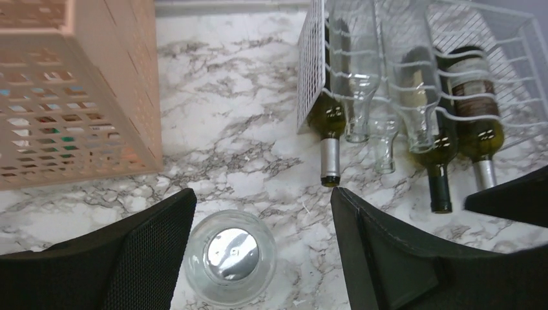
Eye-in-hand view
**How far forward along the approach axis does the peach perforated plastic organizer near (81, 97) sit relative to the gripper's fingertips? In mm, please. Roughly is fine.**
104 mm

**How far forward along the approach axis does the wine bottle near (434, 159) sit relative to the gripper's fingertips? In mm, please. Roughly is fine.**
201 mm

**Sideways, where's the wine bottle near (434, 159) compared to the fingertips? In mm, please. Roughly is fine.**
right by 262 mm

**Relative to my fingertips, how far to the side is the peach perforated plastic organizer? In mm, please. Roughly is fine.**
left by 152 mm

